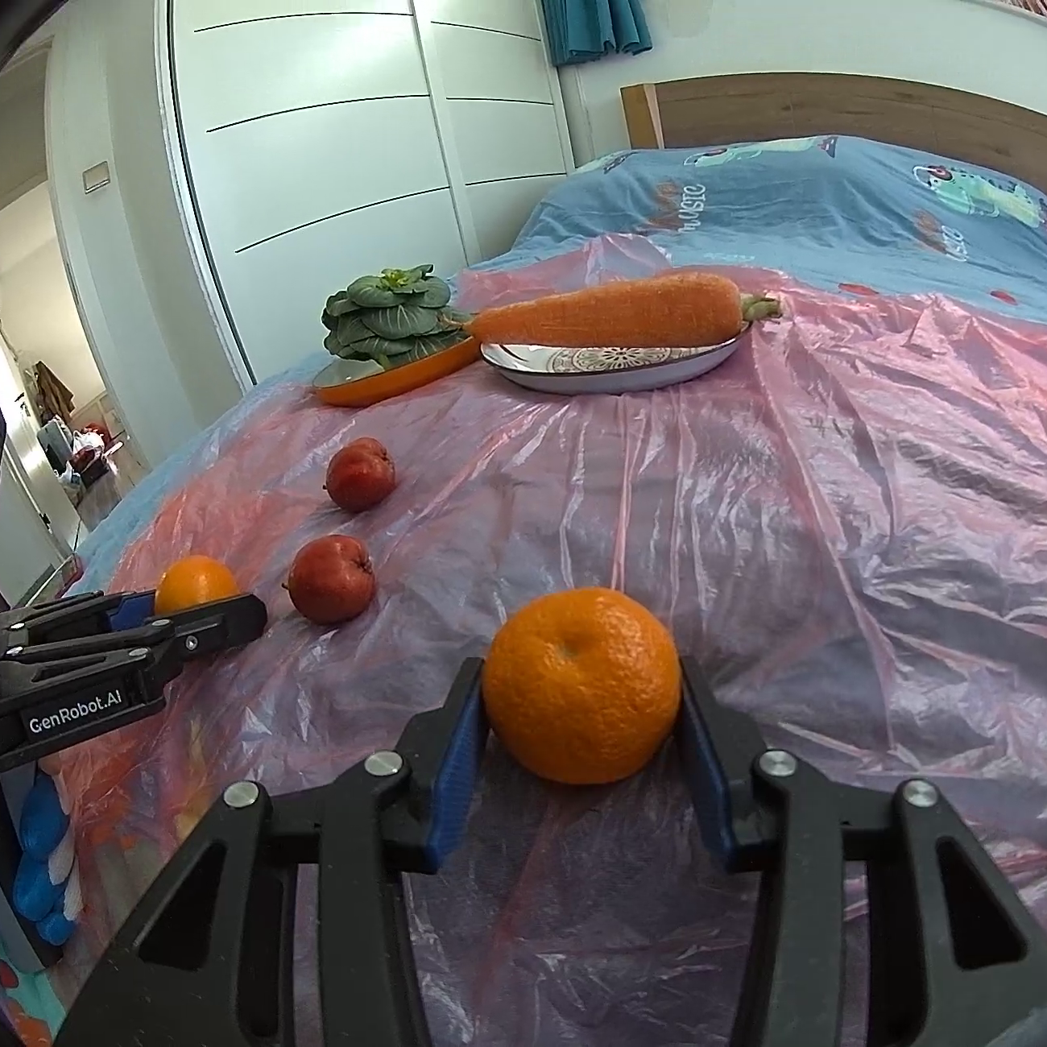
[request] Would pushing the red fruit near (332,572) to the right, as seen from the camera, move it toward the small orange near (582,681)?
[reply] Yes
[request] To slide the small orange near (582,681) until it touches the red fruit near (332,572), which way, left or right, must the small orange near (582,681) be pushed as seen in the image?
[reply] Left
